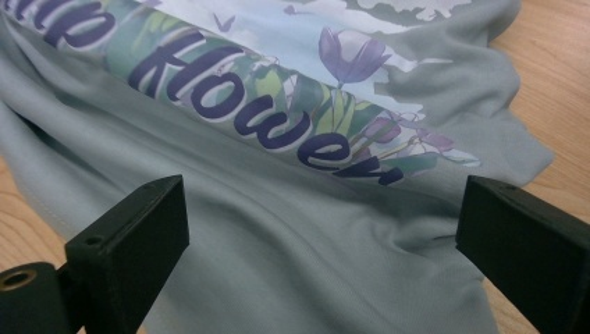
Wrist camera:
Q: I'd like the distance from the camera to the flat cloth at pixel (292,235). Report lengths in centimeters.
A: 11.2 cm.
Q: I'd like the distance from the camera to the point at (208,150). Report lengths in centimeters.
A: 13.1 cm.
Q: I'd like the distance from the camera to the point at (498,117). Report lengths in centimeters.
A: 15.2 cm.
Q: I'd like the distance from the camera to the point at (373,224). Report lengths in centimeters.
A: 12.3 cm.
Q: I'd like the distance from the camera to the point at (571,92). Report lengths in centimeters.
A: 17.0 cm.
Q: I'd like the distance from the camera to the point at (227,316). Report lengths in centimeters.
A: 10.0 cm.
